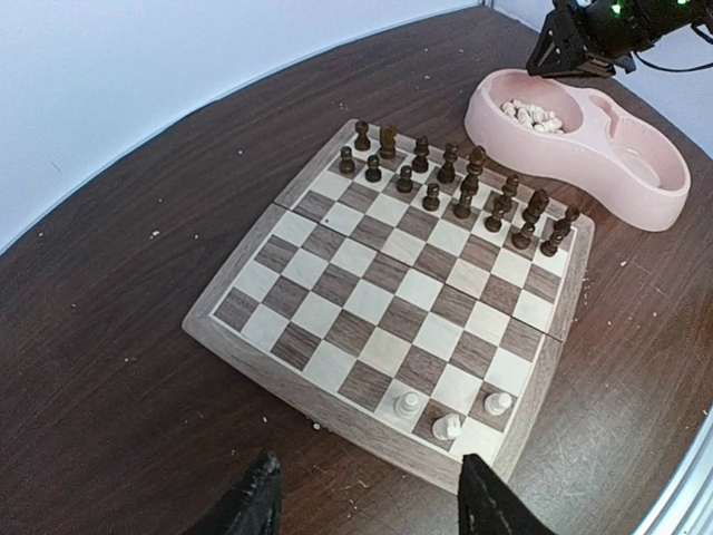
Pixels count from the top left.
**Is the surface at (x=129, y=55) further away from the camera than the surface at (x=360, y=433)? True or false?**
true

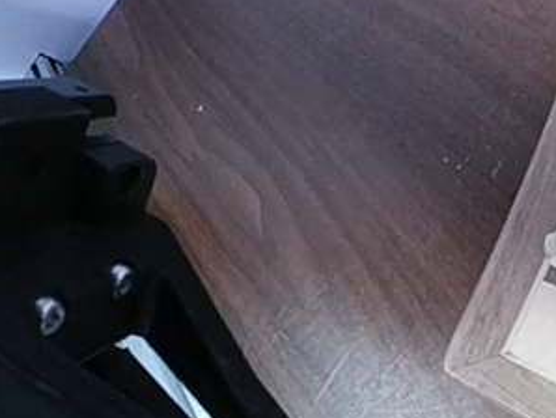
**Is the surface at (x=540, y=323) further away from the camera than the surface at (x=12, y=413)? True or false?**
true

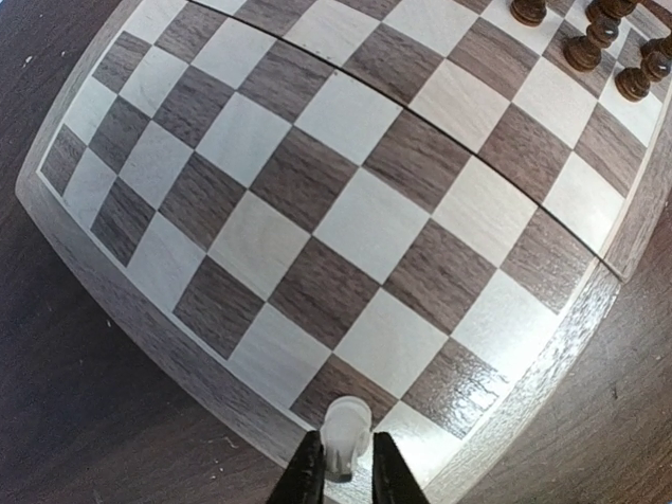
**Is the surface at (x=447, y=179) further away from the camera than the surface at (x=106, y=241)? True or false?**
false

